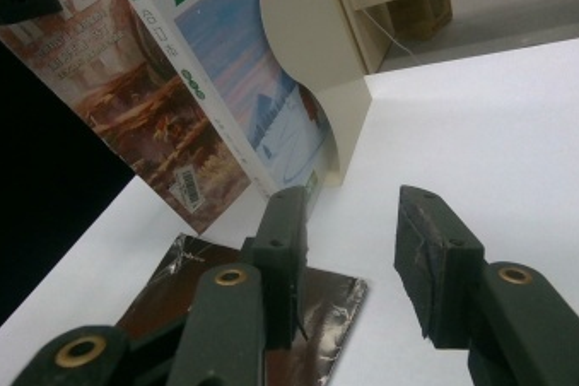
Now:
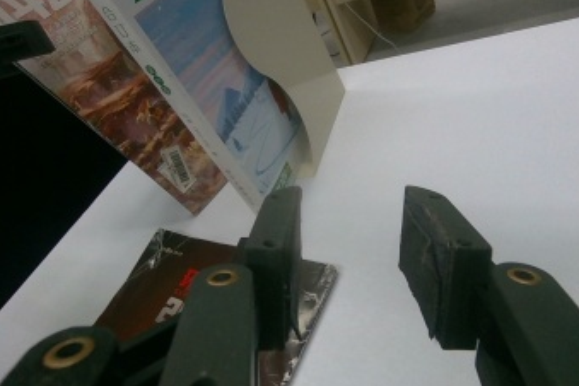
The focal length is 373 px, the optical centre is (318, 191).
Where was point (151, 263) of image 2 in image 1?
[171, 269]
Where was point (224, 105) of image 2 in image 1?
[256, 111]
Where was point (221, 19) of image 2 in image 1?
[256, 24]
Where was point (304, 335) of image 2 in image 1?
[335, 352]
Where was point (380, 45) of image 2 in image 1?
[395, 52]
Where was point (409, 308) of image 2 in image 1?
hidden
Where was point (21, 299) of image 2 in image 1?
[38, 299]
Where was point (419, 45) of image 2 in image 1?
[435, 53]
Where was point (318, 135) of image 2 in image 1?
[345, 143]
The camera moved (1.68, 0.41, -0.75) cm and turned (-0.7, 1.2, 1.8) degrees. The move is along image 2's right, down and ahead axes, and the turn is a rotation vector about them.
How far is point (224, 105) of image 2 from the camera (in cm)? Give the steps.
In image 1: (256, 111)
Lens distortion: small
Corrected for the turn = (256, 111) rotated by (0.7, -1.2, -1.8) degrees = (245, 108)
Shift in x = 245 - 224 = 21 px
Pixels from centre = 245 - 318 = -73 px
Depth = (focal length × move right - pixels from centre × move ahead) / shift = (373 × 1.68 - (-73) × (-0.75)) / 21 = (626.64 - 54.75) / 21 = 571.89 / 21 = 27.2 cm
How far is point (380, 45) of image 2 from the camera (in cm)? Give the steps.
In image 1: (395, 52)
Lens distortion: small
Corrected for the turn = (395, 52) rotated by (0.7, -1.2, -1.8) degrees = (383, 45)
Shift in x = 383 - 380 = 3 px, too small to triangulate
Estimated depth ≈ 191.2 cm
